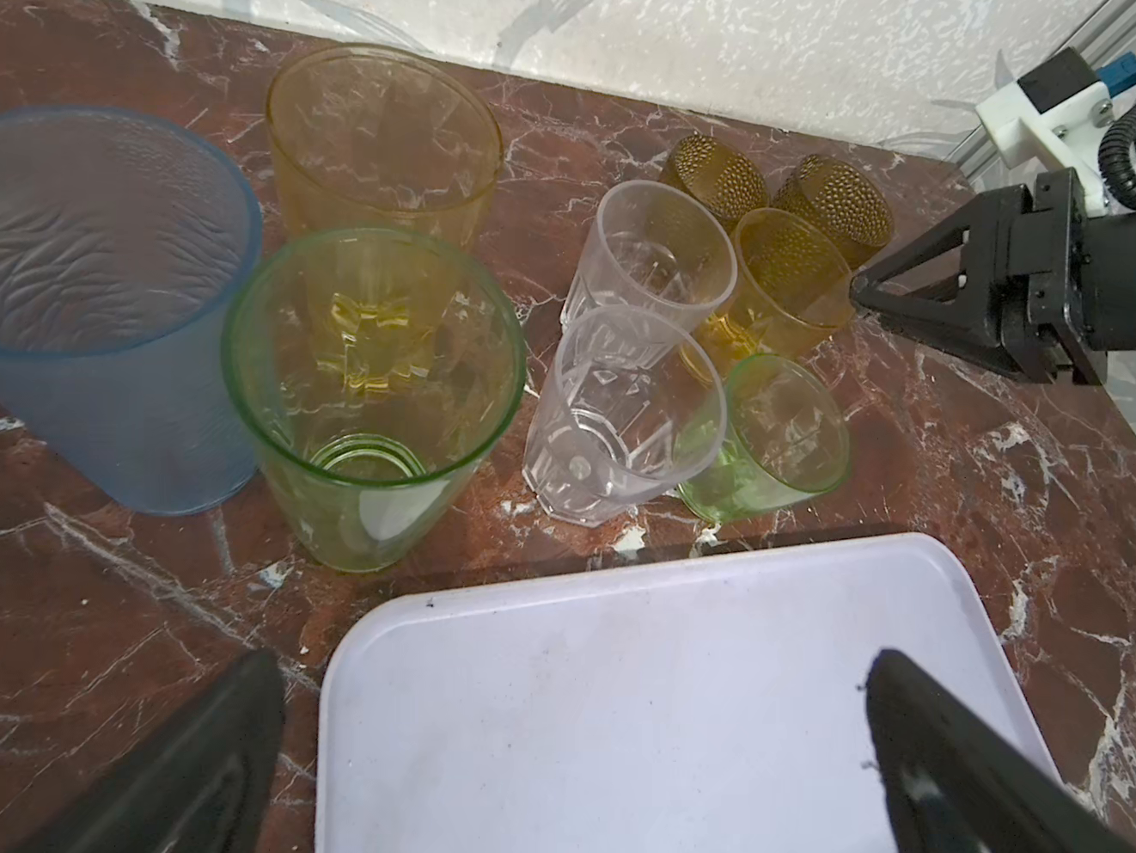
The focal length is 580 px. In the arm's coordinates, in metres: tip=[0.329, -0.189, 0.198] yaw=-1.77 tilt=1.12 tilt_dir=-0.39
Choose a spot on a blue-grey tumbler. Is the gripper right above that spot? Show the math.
Blue-grey tumbler: pixel (53, 291)
Where the gripper would land: (414, 749)
Offset right in the image ≈ -0.153 m
Offset up in the image ≈ 0.120 m
Image right, in the arm's axes = (cos(yaw), sin(yaw)) = (cos(-1.77), sin(-1.77)) = (-0.198, -0.980)
Image up, in the arm's axes = (-sin(yaw), cos(yaw)) = (0.980, -0.198)
Move = offset right · image right + offset up · image up = -0.153 · (-0.198, -0.980) + 0.120 · (0.980, -0.198) = (0.148, 0.126) m
New position = tip + move = (0.329, -0.189) + (0.148, 0.126) = (0.477, -0.063) m
Distance to move = √(0.148² + 0.126²) = 0.194 m
Lined up (within 0.02 m)? 0.194 ≥ 0.02, so no
